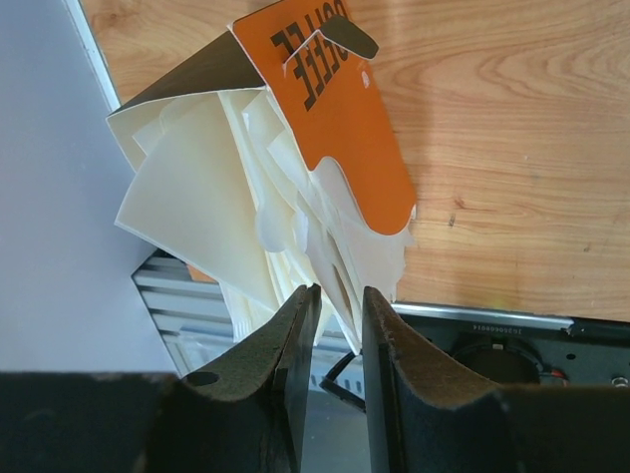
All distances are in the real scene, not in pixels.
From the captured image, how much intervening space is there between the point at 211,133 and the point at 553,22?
16.4cm

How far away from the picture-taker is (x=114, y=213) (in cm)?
36.8

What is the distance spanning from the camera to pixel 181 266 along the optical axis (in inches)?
15.64

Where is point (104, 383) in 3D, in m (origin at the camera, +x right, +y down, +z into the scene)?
(-0.016, 0.011, 0.034)

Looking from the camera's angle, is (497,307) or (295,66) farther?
(497,307)

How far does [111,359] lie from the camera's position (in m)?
0.381

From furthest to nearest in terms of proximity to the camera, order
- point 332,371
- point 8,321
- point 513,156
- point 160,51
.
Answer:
point 332,371 > point 8,321 > point 160,51 > point 513,156

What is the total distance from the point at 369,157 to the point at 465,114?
2.84 inches

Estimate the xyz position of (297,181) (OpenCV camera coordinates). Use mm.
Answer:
(-6, -18, 144)

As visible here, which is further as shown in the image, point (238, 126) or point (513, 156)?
point (513, 156)

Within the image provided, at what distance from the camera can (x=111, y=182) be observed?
36.1 cm

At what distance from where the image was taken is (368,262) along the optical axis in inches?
6.98

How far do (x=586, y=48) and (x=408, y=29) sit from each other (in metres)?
0.084

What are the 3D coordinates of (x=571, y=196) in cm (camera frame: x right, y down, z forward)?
(14.6, -2.3, 23.7)

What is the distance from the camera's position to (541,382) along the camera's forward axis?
307 millimetres

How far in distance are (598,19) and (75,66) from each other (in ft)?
1.065

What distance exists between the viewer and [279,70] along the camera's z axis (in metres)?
0.125

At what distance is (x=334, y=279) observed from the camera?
0.166 meters

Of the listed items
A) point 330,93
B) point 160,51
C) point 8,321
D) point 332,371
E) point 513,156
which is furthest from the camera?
point 332,371

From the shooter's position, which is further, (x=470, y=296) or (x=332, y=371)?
(x=332, y=371)

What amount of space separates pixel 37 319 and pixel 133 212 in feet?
0.790

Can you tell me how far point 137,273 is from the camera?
15.74 inches

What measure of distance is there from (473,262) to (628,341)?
0.398ft
